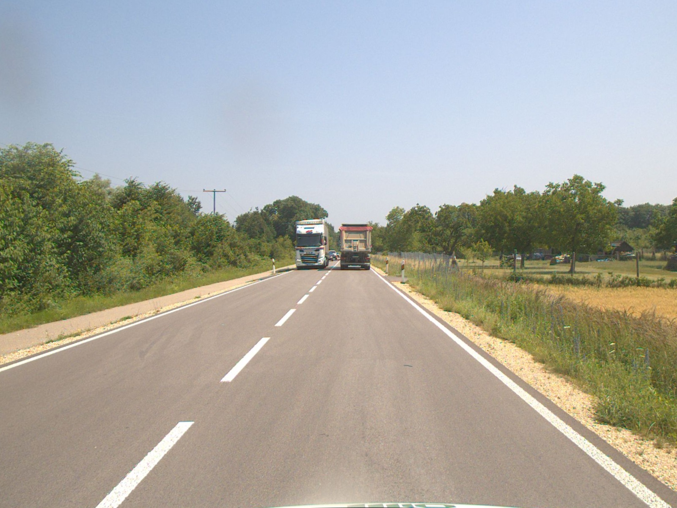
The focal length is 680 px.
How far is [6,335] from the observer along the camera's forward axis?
16.4 meters

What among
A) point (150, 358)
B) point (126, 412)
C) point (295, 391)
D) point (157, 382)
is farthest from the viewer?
point (150, 358)

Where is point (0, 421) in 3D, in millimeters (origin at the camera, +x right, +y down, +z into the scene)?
(-3182, 1508, 6577)

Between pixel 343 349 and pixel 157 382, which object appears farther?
pixel 343 349

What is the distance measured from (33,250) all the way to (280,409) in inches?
676

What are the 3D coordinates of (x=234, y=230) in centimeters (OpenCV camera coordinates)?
(-1083, -238, 7167)

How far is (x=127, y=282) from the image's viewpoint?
29.4 meters

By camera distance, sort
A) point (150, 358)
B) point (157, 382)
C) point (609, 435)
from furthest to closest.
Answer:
point (150, 358), point (157, 382), point (609, 435)

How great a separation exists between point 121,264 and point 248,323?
15.4 meters

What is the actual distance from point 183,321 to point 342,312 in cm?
388

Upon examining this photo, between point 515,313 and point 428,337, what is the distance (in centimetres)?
413

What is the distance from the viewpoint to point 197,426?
606 centimetres

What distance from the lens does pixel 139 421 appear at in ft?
20.7

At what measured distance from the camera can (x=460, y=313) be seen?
18.8m

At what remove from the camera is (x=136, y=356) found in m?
10.6

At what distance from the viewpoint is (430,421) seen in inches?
248

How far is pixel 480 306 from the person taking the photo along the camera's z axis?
18.4m

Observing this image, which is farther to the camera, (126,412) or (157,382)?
(157,382)

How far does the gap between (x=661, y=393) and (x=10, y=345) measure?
12.2 m

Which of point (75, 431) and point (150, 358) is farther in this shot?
point (150, 358)

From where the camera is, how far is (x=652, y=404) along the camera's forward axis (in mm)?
6462

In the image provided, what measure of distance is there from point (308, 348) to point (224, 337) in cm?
228

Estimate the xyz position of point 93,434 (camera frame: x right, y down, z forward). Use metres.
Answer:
(-2.10, 1.47, 5.96)
